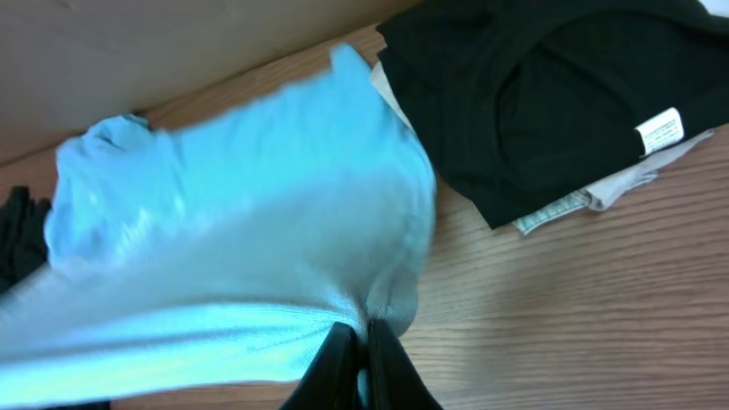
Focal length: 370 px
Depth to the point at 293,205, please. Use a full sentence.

The camera is separated from the point at 293,205 by 18.1 in.

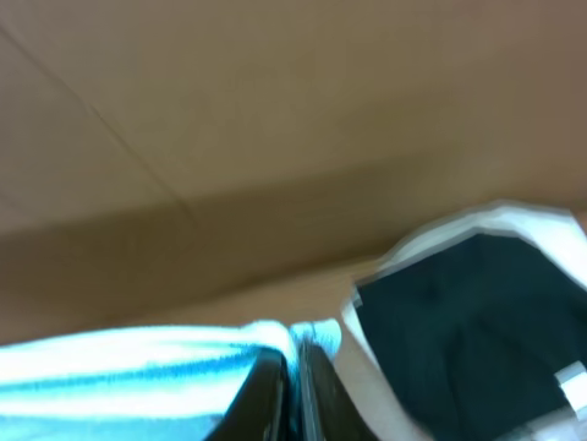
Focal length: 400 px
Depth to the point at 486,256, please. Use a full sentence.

The camera is separated from the point at 486,256 by 16.2 in.

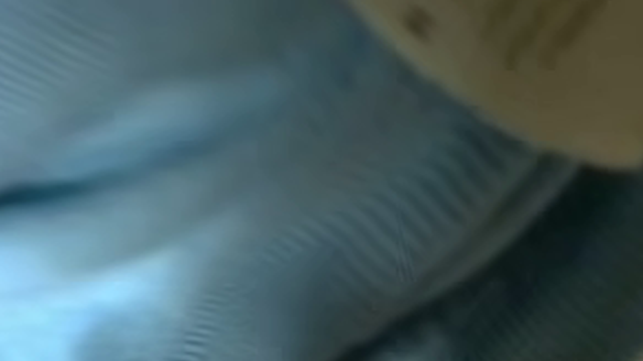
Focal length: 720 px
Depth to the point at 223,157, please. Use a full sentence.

The camera is separated from the point at 223,157 by 3.5 in.

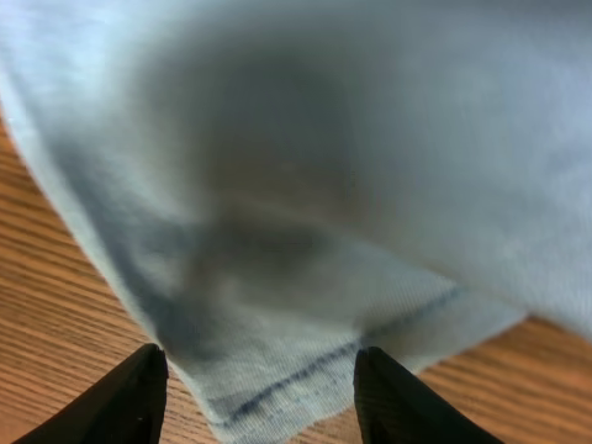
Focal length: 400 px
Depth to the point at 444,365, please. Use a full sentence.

The camera is separated from the point at 444,365 by 4.2 in.

